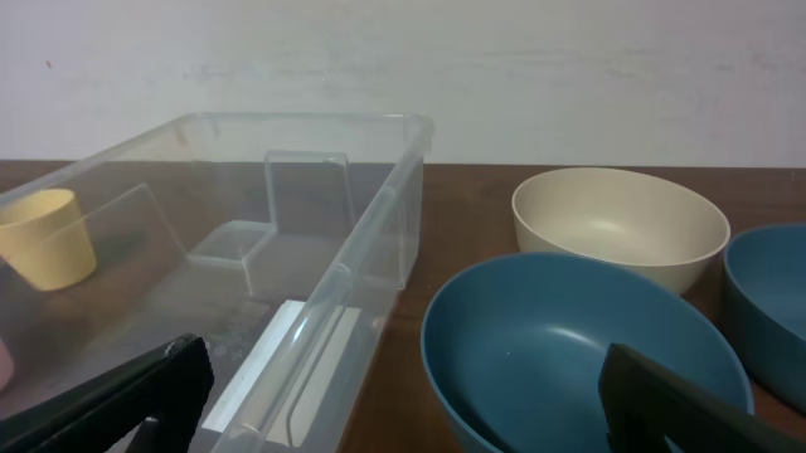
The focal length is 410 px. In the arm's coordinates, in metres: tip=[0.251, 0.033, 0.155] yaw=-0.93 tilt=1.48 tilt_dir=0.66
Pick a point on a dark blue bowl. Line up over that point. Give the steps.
Dark blue bowl: at (568, 340)
Where the gripper would land: below the image
Error right in the image ≈ 0.104 m
Error up in the image ≈ 0.153 m
Image right, in the arm's axes = (cos(yaw), sin(yaw)) = (cos(-0.93), sin(-0.93)) = (0.598, -0.802)
Image up, in the arm's axes = (-sin(yaw), cos(yaw)) = (0.802, 0.598)
Move = error right · image right + error up · image up = 0.104 · (0.598, -0.802) + 0.153 · (0.802, 0.598) = (0.185, 0.008) m
Goal = tip + move = (0.251, 0.033) + (0.185, 0.008) = (0.436, 0.041) m
Length of the move = √(0.185² + 0.008²) = 0.185 m
Already lined up (within 0.02 m)? 0.185 ≥ 0.02, so no
